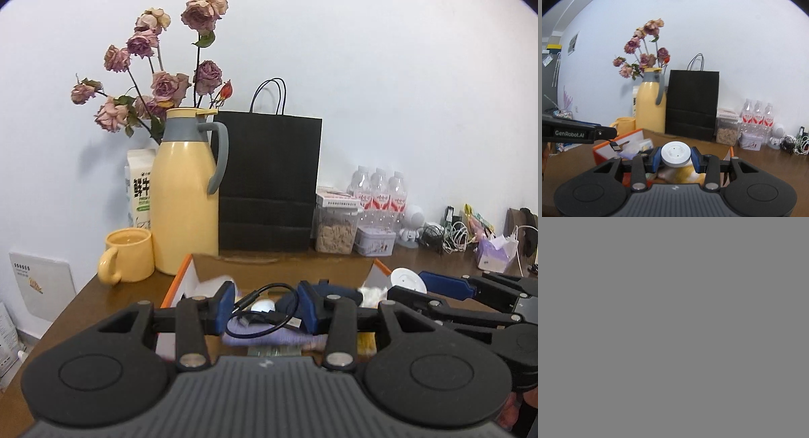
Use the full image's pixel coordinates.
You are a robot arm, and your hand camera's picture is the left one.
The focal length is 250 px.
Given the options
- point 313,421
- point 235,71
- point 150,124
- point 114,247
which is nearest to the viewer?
point 313,421

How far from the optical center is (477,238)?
2.206ft

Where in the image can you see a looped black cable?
[266,319]

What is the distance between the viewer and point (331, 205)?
1.797 feet

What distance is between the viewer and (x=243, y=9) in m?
0.52

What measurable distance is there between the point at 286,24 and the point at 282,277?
0.67m

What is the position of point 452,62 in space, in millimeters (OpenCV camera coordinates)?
(687, -599, 585)

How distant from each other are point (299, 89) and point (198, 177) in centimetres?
40.1

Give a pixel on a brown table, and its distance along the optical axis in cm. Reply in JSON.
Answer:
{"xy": [84, 303], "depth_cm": 32.3}

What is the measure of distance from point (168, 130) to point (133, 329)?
421 millimetres

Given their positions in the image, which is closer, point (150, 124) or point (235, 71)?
point (150, 124)

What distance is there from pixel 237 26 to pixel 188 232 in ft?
1.91

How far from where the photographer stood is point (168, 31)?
0.52 metres

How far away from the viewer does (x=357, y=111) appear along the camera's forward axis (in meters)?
0.64

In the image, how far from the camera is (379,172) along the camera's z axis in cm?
67.7

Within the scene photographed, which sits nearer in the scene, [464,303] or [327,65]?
[464,303]

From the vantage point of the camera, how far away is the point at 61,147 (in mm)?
588

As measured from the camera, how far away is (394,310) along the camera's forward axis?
0.09 m

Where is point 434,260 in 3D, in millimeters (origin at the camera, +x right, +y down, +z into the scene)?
(487, 104, 607)
